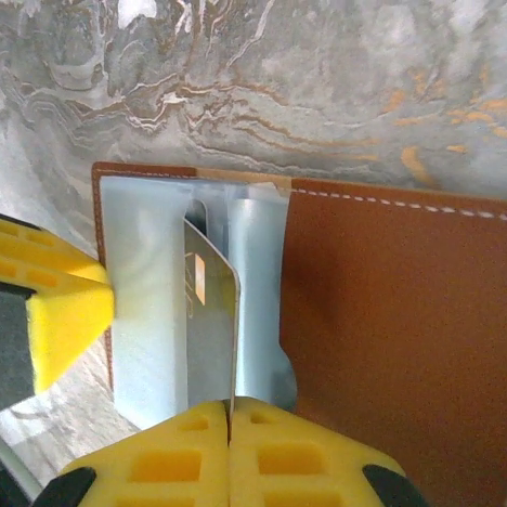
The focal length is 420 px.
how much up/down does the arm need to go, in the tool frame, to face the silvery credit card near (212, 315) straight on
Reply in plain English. Looking through the wrist camera, the vertical separation between the gripper's forward line and the silvery credit card near (212, 315) is 1.0 centimetres up.
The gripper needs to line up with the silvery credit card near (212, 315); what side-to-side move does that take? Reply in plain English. The horizontal offset in the image from the tool tip to the silvery credit card near (212, 315) is 0.4 centimetres to the left.
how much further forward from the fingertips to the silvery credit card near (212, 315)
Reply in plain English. Counting only the direction the gripper points, the silvery credit card near (212, 315) is ahead of the jaw tips by 2.7 centimetres.
